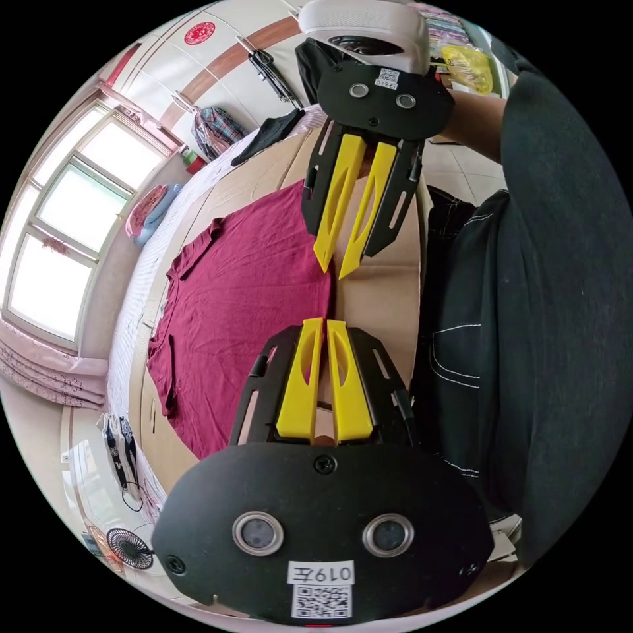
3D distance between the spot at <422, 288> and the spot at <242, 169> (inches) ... 35
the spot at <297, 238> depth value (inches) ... 13
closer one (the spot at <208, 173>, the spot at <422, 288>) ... spot at <422, 288>
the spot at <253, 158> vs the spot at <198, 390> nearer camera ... spot at <198, 390>
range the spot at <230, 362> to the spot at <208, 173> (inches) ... 73
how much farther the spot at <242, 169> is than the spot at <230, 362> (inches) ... 12
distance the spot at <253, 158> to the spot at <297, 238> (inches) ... 28
